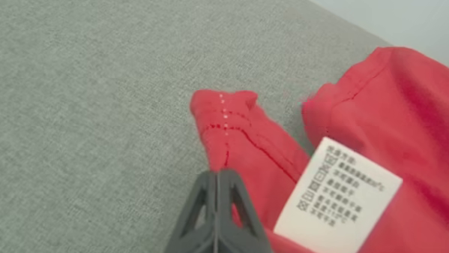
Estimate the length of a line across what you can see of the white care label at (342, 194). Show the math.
Actual span: about 3.4 cm
Edges: (312, 250), (364, 157)
Span in pixels = sqrt((364 - 312)^2 + (250 - 157)^2) = 107 px
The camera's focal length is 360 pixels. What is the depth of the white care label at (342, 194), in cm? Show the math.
Depth = focal length * actual span / span in pixels = 360 * 3.4 / 107 = 11.4 cm
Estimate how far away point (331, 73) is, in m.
0.273
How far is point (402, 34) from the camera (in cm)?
51.7
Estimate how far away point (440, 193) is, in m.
0.204
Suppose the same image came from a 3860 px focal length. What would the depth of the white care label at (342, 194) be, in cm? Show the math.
Depth = focal length * actual span / span in pixels = 3860 * 3.4 / 107 = 122.7 cm
